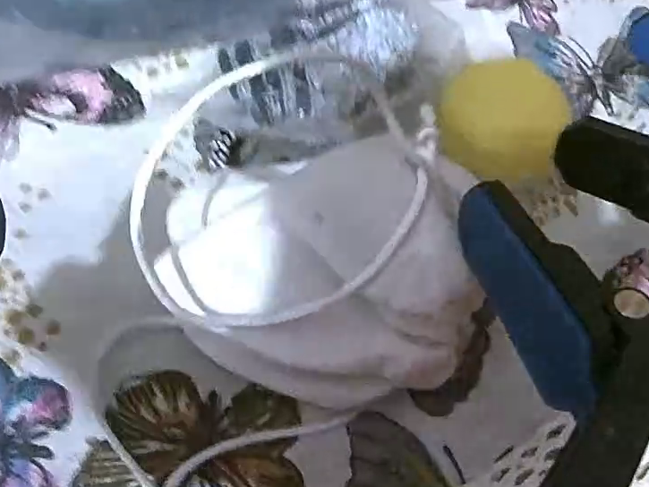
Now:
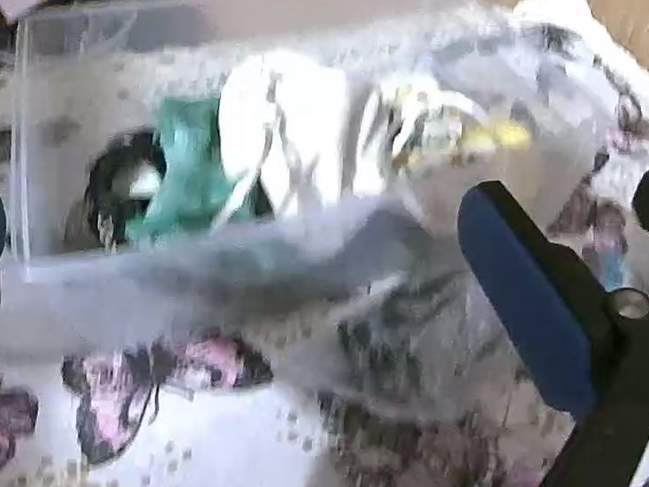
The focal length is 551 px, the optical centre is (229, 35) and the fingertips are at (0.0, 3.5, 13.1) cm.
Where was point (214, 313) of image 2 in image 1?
[84, 41]
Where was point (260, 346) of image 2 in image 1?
[131, 76]
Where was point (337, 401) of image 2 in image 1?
[213, 134]
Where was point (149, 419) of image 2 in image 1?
[7, 154]
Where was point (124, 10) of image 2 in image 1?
out of view
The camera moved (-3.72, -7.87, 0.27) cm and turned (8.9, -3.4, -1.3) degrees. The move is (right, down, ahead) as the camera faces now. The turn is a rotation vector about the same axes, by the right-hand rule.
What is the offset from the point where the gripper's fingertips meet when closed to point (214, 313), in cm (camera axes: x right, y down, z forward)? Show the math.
Same point in image 1: (84, 41)
Lens distortion: too large to triangulate
Depth by eye: about 20.1 cm
Right of the camera: about -0.6 cm
Down from the camera: about 11.2 cm
From the fingertips = (right, down, depth) - fingertips = (-0.6, 11.2, 20.1) - (0.0, 3.5, 13.1) = (-0.6, 7.7, 7.0) cm
Between the fingers? no
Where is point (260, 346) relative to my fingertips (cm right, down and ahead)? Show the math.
Same point in image 1: (131, 76)
Lens distortion: too large to triangulate
Depth by eye: about 19.6 cm
Right of the camera: about 1.3 cm
Down from the camera: about 12.5 cm
From the fingertips = (right, down, depth) - fingertips = (1.3, 12.5, 19.6) - (0.0, 3.5, 13.1) = (1.3, 9.0, 6.5) cm
Between the fingers? no
